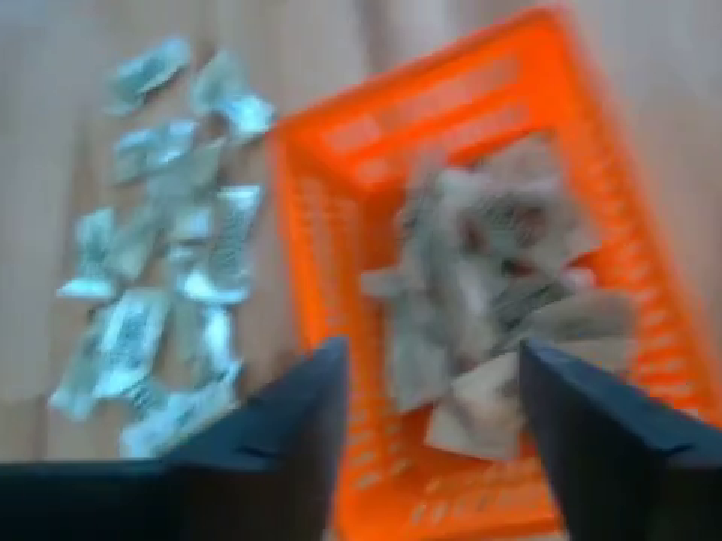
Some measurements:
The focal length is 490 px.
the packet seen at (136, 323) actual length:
6 cm
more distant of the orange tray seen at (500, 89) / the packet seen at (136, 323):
the packet
